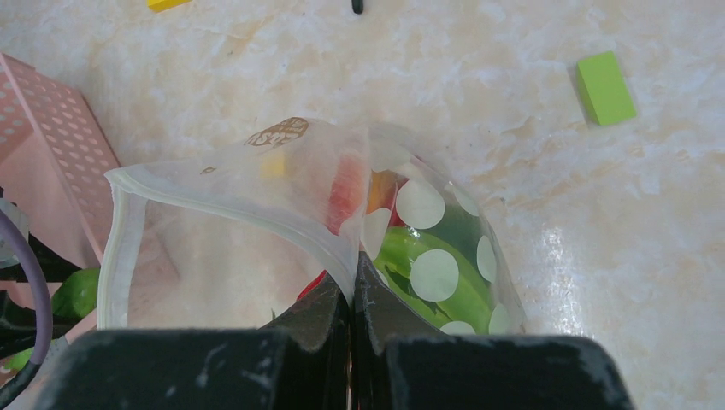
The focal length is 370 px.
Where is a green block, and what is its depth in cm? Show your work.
Position in the image: (600, 80)
Edge pixels: (590, 57), (615, 122)
Span in the image = √((615 − 590)² + (122 − 57)²) = 70 px
Actual span ≈ 5.3 cm
Depth = focal length × actual span ÷ span in the image = 370 × 5.3 ÷ 70 = 28.0 cm
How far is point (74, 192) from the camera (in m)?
0.31
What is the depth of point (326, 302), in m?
0.09
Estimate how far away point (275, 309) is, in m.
0.34
